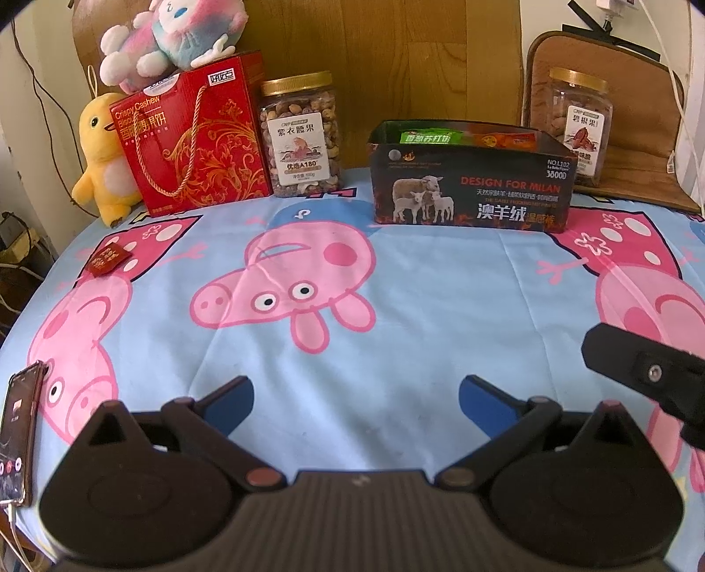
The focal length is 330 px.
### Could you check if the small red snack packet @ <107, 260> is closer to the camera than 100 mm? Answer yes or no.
no

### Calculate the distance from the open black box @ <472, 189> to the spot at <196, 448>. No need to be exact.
290 mm

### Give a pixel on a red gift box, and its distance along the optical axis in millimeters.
<194, 141>, 339 mm

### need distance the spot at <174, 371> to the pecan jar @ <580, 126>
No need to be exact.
525 mm

